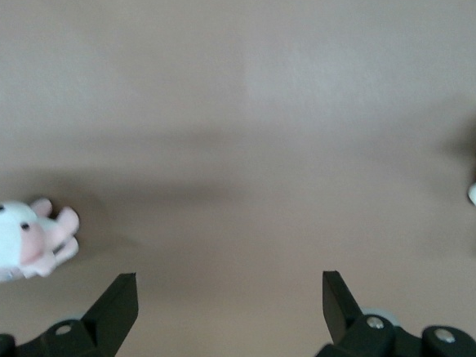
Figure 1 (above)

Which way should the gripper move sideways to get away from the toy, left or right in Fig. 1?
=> right
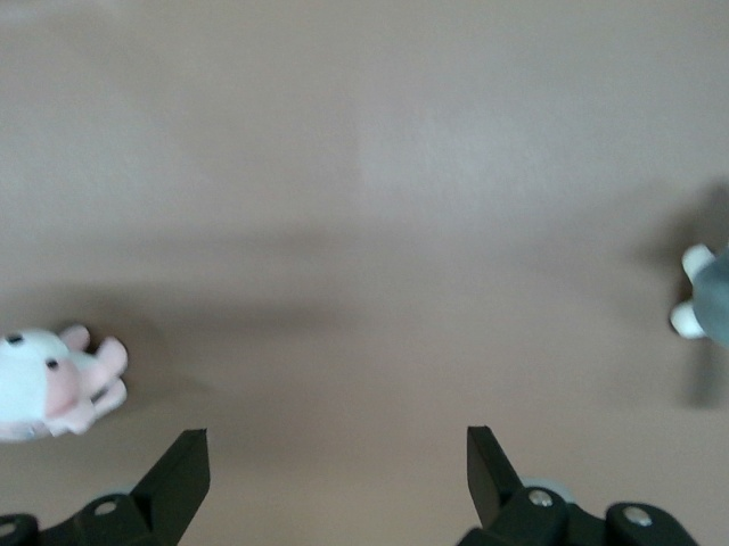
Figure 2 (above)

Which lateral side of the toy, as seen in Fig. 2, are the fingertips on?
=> right
